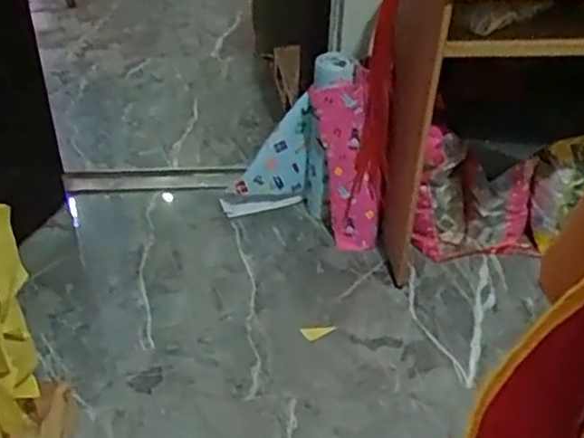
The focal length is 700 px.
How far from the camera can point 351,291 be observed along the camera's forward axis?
1.891 meters

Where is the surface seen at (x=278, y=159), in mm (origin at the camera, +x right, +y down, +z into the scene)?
(-40, -175, 2070)

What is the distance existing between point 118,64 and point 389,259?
1502mm

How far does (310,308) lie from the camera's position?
183.3 centimetres

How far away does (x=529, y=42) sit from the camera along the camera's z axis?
153.2 centimetres

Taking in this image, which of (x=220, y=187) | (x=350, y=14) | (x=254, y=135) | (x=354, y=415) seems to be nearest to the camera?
(x=354, y=415)

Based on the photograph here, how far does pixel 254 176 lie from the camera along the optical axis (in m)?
2.084

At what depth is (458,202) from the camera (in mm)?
1995

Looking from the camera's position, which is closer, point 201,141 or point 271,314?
point 271,314

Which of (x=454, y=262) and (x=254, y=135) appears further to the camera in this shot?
(x=254, y=135)

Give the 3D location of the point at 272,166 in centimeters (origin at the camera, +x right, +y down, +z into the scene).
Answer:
(-5.6, -15.7, 207.7)

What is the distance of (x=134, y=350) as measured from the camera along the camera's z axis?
170.4 cm

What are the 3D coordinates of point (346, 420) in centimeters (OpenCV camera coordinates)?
(12.1, 45.0, 157.1)

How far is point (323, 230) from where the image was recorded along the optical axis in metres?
2.135

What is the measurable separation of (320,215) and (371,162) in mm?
300

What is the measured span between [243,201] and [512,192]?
777mm

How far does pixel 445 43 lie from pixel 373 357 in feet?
2.464

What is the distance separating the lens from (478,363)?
1.686 metres

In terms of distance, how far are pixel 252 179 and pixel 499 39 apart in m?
0.845

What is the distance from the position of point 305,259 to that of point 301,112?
418 millimetres

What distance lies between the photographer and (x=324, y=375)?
1.663m

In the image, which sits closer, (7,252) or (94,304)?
(7,252)

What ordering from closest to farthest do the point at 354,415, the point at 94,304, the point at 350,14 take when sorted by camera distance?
the point at 354,415 → the point at 94,304 → the point at 350,14
